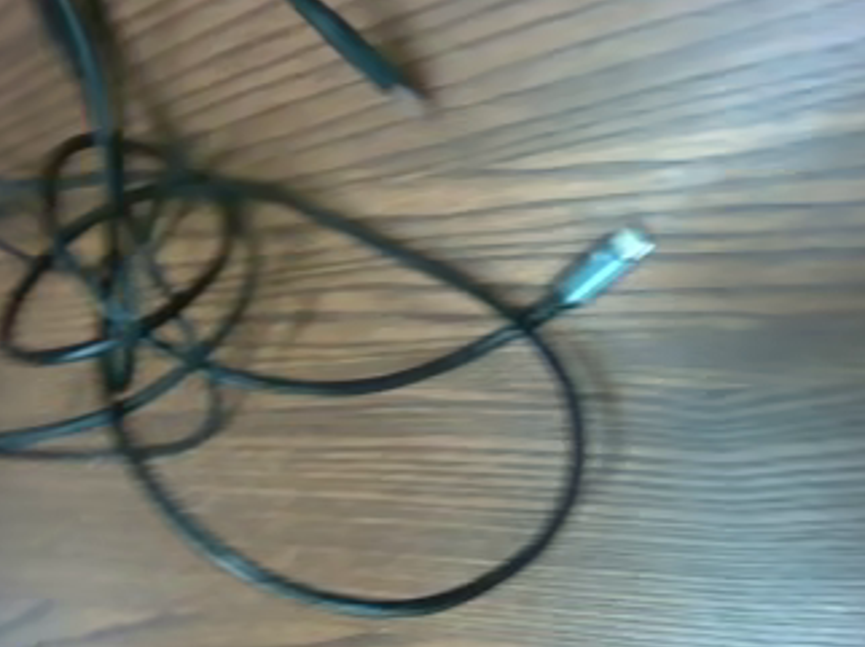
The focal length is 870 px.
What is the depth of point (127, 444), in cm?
35.9
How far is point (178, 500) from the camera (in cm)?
35.6
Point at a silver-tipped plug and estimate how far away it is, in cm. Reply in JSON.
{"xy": [624, 245], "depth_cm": 25.4}
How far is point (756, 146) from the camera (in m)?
0.23
